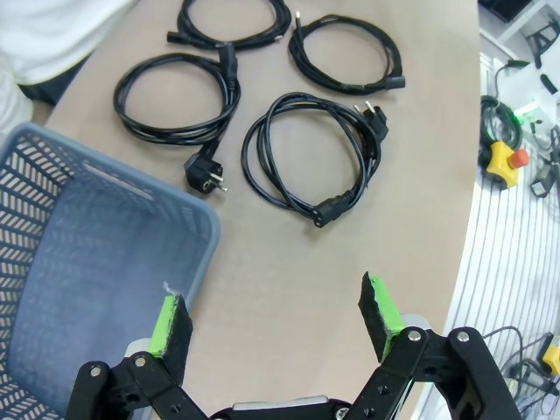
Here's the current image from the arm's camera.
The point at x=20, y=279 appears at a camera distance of 279 mm.
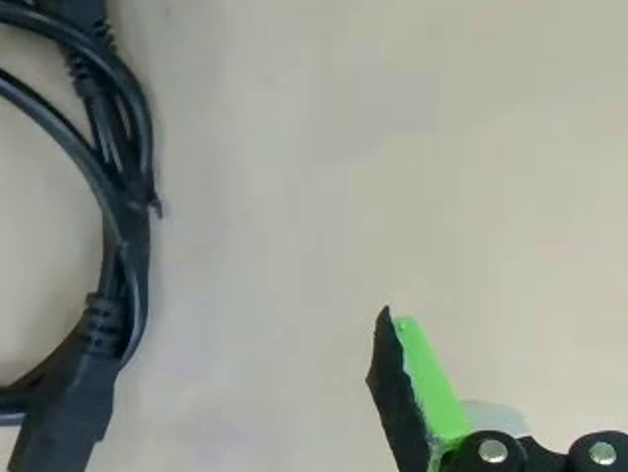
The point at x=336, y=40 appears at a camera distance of 204 mm.
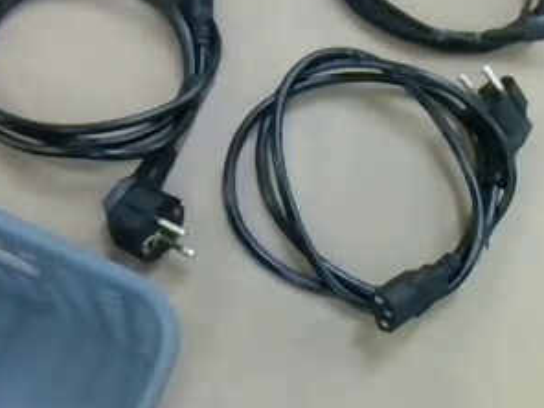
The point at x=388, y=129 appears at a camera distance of 400 mm.
